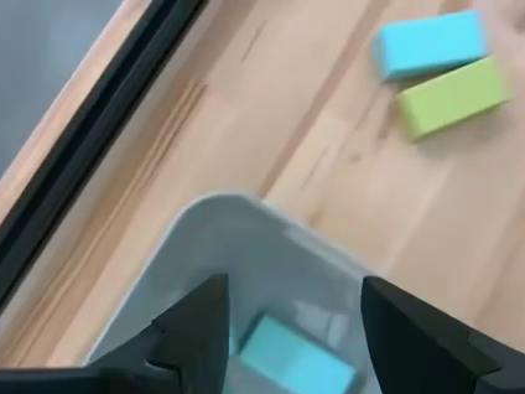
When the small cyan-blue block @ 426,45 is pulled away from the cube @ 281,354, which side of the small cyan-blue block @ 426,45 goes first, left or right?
Right
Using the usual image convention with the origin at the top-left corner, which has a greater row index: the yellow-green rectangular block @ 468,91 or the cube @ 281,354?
The cube
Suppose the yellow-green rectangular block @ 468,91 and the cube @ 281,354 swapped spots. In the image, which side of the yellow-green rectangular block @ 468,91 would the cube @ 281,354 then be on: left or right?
Right
